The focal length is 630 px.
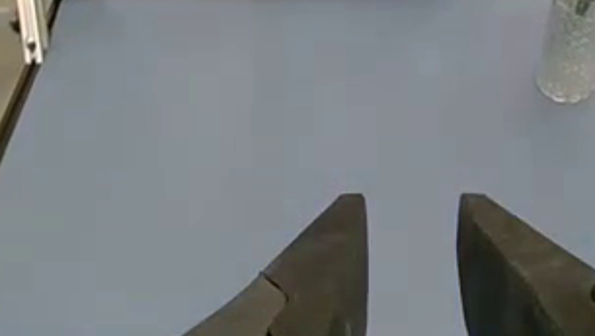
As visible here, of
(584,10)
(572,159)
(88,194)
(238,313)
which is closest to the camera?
(238,313)

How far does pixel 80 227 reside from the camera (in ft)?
1.919

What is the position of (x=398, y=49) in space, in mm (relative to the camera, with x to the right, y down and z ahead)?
(101, -117, 610)

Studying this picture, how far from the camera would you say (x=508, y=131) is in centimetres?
54.9

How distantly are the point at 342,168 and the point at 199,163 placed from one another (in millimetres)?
133

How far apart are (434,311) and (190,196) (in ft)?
0.774

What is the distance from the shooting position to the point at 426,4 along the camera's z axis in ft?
2.065

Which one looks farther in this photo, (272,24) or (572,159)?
(272,24)

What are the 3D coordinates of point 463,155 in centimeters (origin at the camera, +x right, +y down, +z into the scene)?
(14.7, -1.1, 54.8)

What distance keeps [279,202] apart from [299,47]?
0.553ft

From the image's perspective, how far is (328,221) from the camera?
92 mm

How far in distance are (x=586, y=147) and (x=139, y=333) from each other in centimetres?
40.5

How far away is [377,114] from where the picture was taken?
58.3 centimetres

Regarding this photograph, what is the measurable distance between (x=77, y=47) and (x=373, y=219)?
0.377m

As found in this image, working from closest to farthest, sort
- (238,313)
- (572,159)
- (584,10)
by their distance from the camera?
(238,313), (584,10), (572,159)

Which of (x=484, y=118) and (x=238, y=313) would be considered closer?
(x=238, y=313)

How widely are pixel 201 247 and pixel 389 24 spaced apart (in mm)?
284

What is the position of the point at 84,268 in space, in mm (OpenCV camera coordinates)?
(-181, 85, 566)

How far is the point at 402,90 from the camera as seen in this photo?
58.9 centimetres

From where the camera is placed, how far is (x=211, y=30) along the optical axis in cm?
66.5

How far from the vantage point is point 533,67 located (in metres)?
0.574

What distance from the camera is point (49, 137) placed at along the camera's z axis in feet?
2.093

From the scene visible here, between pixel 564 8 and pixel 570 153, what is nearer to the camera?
pixel 564 8
